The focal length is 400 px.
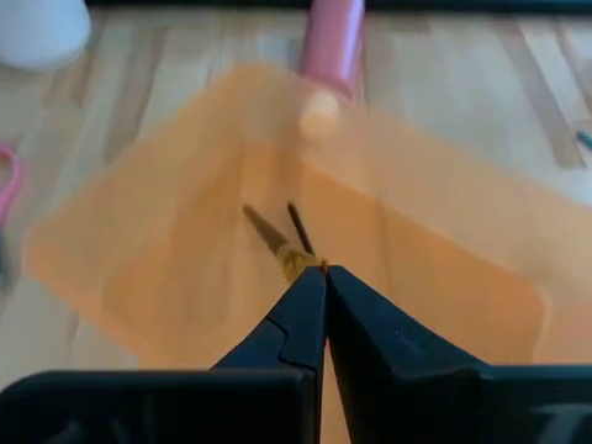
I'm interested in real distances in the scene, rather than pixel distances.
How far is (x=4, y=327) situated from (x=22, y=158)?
13.5 cm

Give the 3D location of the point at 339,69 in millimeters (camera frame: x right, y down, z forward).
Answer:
(33, -114, 301)

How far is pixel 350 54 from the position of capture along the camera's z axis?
0.32 meters

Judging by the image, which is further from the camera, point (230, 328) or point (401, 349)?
point (230, 328)

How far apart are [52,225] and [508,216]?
0.821 feet

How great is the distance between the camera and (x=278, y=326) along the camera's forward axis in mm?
71

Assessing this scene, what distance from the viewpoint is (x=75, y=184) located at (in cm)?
29.1

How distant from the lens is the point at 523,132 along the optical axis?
327mm

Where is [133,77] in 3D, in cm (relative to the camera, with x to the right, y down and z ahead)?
(-14.4, -12.9, 35.5)

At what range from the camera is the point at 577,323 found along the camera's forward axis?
0.793 ft

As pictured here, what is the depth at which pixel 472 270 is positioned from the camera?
0.853 feet

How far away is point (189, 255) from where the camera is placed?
0.858ft

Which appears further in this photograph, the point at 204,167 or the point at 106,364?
the point at 204,167

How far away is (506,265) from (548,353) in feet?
0.19

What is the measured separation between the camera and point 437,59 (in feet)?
1.23

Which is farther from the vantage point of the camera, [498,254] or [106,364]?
[498,254]

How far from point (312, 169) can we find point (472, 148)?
129 millimetres

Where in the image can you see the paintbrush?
[300,262]
